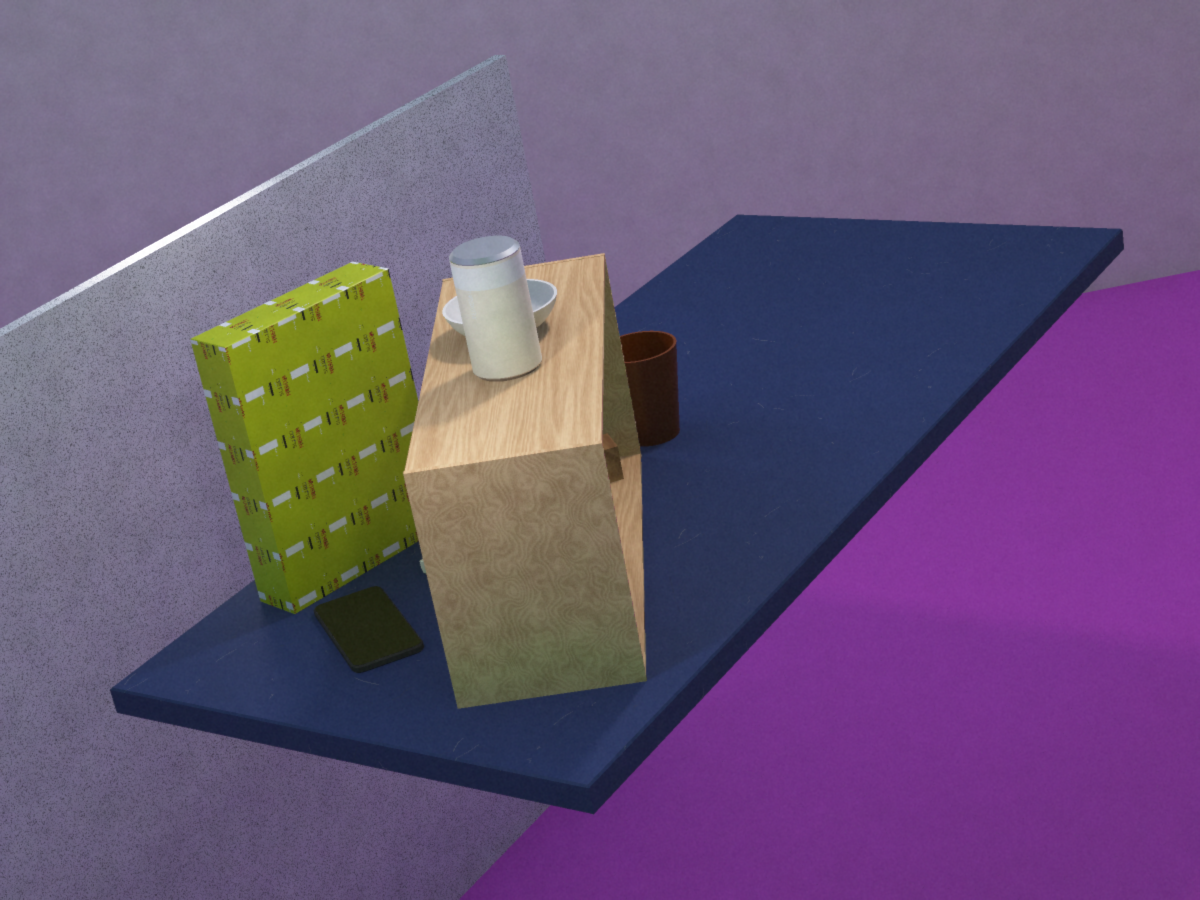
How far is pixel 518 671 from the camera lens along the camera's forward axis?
6.545ft

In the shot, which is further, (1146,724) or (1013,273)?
(1146,724)

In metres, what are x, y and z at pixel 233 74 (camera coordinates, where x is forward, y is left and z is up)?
(4.574, 0.751, 0.770)

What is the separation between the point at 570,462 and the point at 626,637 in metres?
0.178

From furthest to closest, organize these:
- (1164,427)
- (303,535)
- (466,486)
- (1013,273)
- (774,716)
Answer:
(1164,427), (774,716), (1013,273), (303,535), (466,486)

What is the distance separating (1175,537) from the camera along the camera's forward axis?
3.897 metres

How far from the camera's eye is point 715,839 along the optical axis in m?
3.316

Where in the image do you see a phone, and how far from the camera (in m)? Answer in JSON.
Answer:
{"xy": [368, 629], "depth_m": 2.160}

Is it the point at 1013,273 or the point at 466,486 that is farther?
the point at 1013,273

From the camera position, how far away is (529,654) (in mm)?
1988

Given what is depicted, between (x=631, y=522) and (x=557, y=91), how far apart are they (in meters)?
2.519

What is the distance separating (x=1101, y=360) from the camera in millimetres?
4617

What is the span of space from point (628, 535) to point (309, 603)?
12.92 inches

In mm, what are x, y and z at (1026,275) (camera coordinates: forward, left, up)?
(2711, -518, 212)

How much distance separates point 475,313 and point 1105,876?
4.923ft

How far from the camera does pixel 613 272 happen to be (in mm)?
4828

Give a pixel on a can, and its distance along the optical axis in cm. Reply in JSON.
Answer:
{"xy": [495, 308], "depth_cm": 203.0}

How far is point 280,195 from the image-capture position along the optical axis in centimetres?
282.4

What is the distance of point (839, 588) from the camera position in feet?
12.922
